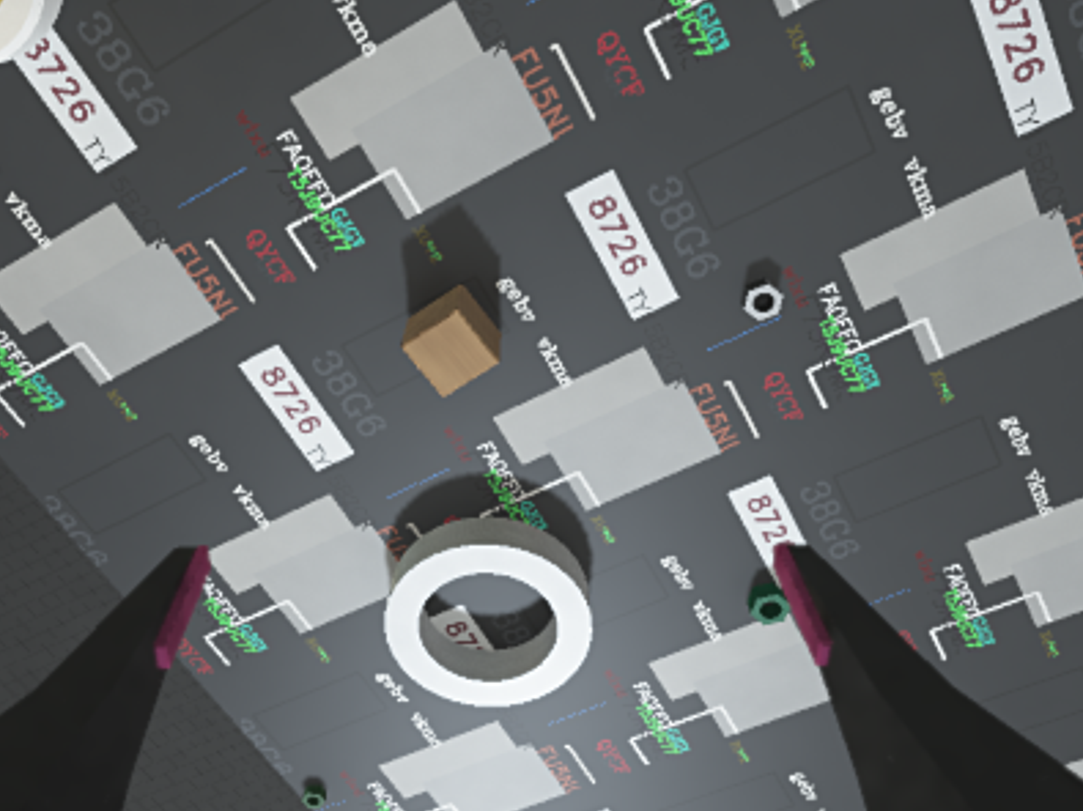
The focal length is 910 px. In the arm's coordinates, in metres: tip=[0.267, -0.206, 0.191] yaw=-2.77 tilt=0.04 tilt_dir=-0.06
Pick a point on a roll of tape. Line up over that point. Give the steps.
Roll of tape: at (489, 667)
Spot straight below the gripper: (511, 146)
Error right in the image ≈ -0.011 m
Error up in the image ≈ -0.296 m
Image right, in the arm's axes = (cos(yaw), sin(yaw)) = (cos(-2.77), sin(-2.77)) = (-0.932, -0.363)
Image up, in the arm's axes = (-sin(yaw), cos(yaw)) = (0.363, -0.932)
Move = error right × image right + error up × image up = -0.011 × (-0.932, -0.363) + (-0.296) × (0.363, -0.932) = (-0.097, 0.280) m
Target = tip + move = (0.267, -0.206) + (-0.097, 0.280) = (0.170, 0.074) m
Length of the move = √((-0.097)² + 0.280²) = 0.296 m
Lined up before moving (within 0.02 m)? 0.296 ≥ 0.02, so no
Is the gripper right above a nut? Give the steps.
Nut: at (763, 308)
Spot straight below the gripper: (511, 146)
Error right in the image ≈ 0.119 m
Error up in the image ≈ -0.077 m
Image right, in the arm's axes = (cos(yaw), sin(yaw)) = (cos(-2.77), sin(-2.77)) = (-0.932, -0.363)
Image up, in the arm's axes = (-sin(yaw), cos(yaw)) = (0.363, -0.932)
Move = error right × image right + error up × image up = 0.119 × (-0.932, -0.363) + (-0.077) × (0.363, -0.932) = (-0.139, 0.029) m
Target = tip + move = (0.267, -0.206) + (-0.139, 0.029) = (0.128, -0.177) m
Length of the move = √((-0.139)² + 0.029²) = 0.142 m
Lined up (within 0.02 m)? 0.142 ≥ 0.02, so no
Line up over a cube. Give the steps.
Cube: at (453, 341)
Spot straight below the gripper: (511, 146)
Error right in the image ≈ -0.025 m
Error up in the image ≈ -0.081 m
Image right, in the arm's axes = (cos(yaw), sin(yaw)) = (cos(-2.77), sin(-2.77)) = (-0.932, -0.363)
Image up, in the arm's axes = (-sin(yaw), cos(yaw)) = (0.363, -0.932)
Move = error right × image right + error up × image up = -0.025 × (-0.932, -0.363) + (-0.081) × (0.363, -0.932) = (-0.006, 0.085) m
Target = tip + move = (0.267, -0.206) + (-0.006, 0.085) = (0.261, -0.121) m
Length of the move = √((-0.006)² + 0.085²) = 0.085 m
Lined up before moving (within 0.02 m)? 0.085 ≥ 0.02, so no
